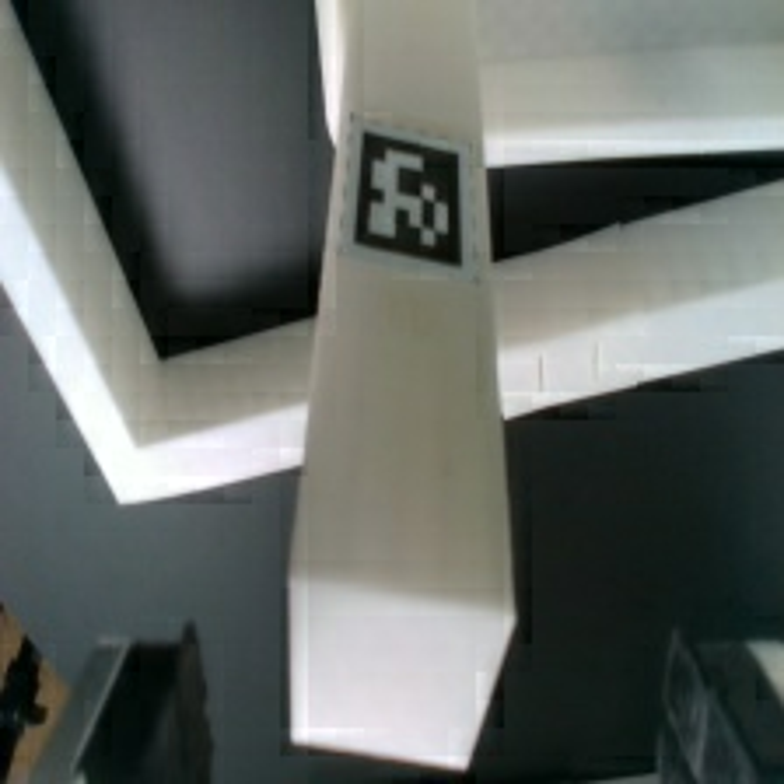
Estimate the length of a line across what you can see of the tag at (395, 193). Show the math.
Actual size ~ 2.4 cm
Edges: (349, 191), (472, 198)
Size in the image = sqrt((472 - 349)**2 + (198 - 191)**2) = 123 px
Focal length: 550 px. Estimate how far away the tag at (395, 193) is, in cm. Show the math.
Depth = focal length * actual size / size in the image = 550 * 2.4 / 123 = 10.7 cm
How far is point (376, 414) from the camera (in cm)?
8.5
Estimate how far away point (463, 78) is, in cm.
12.4
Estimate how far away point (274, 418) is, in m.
0.227
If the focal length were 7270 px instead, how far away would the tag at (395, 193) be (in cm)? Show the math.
Depth = focal length * actual size / size in the image = 7270 * 2.4 / 123 = 141.9 cm
